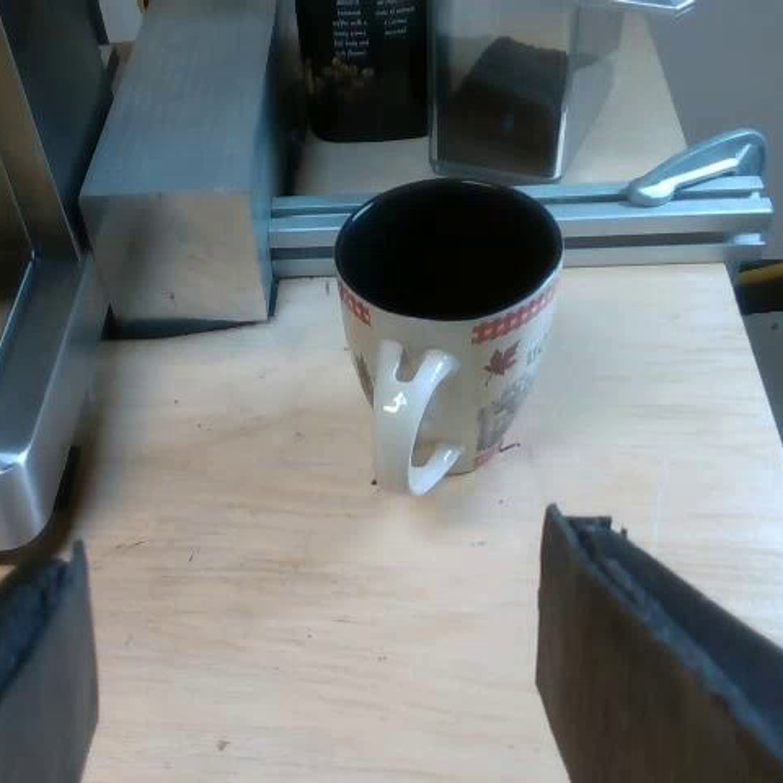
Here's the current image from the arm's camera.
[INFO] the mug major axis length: 115 mm
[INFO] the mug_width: 73 mm
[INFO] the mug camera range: 360 mm
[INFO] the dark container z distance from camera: 562 mm
